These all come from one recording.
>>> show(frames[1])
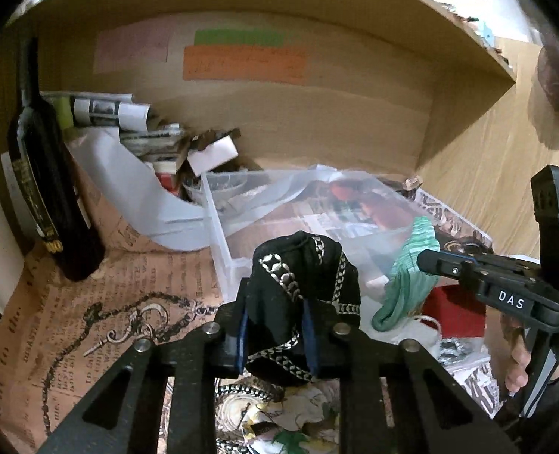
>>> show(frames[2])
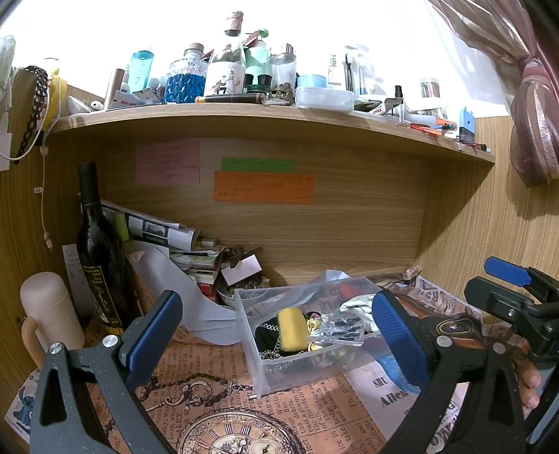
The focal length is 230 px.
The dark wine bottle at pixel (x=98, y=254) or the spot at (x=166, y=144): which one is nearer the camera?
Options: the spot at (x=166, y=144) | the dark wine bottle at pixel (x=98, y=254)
the dark wine bottle at pixel (x=98, y=254)
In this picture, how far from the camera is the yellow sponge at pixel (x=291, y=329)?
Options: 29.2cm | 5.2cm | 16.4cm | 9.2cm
29.2cm
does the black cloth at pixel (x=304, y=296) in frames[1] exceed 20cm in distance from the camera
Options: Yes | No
No
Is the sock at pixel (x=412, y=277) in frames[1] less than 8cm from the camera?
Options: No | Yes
No
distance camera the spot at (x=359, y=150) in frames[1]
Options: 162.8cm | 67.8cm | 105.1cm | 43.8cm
43.8cm
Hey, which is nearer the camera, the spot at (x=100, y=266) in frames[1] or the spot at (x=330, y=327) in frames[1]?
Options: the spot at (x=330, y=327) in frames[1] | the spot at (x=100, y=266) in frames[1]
the spot at (x=330, y=327) in frames[1]
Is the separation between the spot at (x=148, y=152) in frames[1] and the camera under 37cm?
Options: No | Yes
Yes
